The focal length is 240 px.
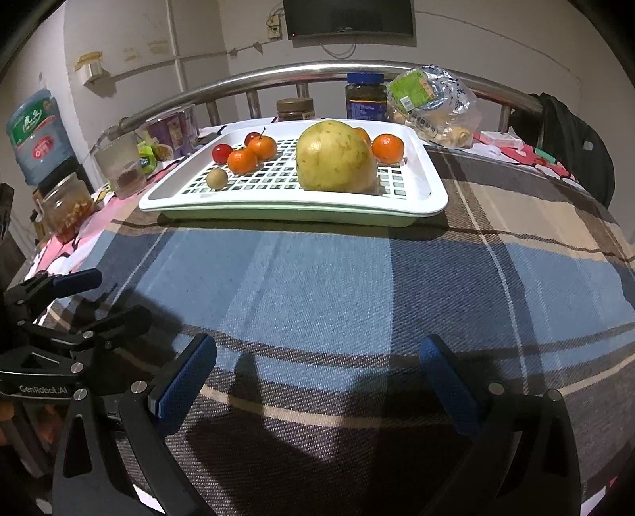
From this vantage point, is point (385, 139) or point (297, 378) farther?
point (385, 139)

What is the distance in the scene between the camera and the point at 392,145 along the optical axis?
0.241 meters

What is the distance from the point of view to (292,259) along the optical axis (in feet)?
0.603

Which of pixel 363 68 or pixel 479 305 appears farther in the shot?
pixel 363 68

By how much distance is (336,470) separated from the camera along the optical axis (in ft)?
0.278

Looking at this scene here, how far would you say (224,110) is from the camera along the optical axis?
1.370 m

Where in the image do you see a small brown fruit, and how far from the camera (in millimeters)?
[216, 178], 241 millimeters

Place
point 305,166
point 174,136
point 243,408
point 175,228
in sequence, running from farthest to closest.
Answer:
point 174,136 → point 175,228 → point 305,166 → point 243,408

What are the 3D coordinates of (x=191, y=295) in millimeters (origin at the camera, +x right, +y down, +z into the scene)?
(-94, 23, 167)

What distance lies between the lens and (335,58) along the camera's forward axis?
1128 millimetres

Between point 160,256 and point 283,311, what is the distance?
0.476 ft

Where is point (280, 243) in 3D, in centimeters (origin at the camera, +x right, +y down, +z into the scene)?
(-2.8, -1.8, 19.8)

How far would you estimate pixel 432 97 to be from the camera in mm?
304

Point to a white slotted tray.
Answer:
[433, 187]

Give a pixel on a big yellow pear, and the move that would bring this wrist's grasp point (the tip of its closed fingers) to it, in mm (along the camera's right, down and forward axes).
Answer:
(335, 157), offset (14, -115, 36)

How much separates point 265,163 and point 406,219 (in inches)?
7.92

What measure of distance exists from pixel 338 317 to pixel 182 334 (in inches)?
4.16

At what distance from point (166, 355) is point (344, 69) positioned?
2.065 ft

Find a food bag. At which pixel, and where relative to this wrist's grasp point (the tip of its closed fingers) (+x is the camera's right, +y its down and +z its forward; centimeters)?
[433, 105], offset (19.8, -30.6, 18.3)

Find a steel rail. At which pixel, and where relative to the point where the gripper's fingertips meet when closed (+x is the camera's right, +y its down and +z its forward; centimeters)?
[318, 70], offset (0.5, -50.7, 32.1)

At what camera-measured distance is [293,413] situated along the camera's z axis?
108mm

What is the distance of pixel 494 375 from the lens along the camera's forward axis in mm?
104
